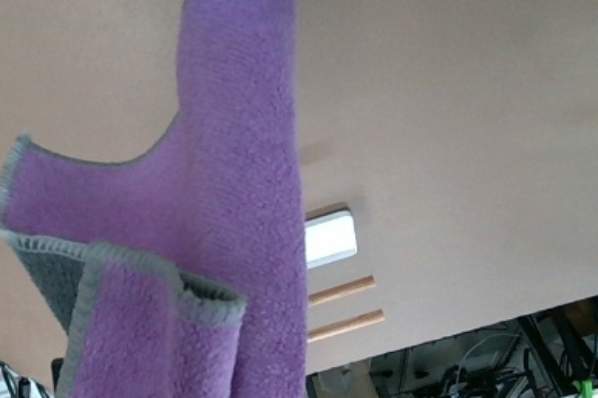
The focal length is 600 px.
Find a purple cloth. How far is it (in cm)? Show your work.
Pixel: (212, 202)
Opposite edges: (15, 249), (304, 237)
Size in the image = √((304 - 15)² + (249 - 237)²) = 289 px
Physical size ≈ 7.6 cm
Depth = focal length × physical size / size in the image = 600 × 7.6 / 289 = 15.8 cm
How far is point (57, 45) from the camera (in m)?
0.47
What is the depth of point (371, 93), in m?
0.58
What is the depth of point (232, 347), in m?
0.14
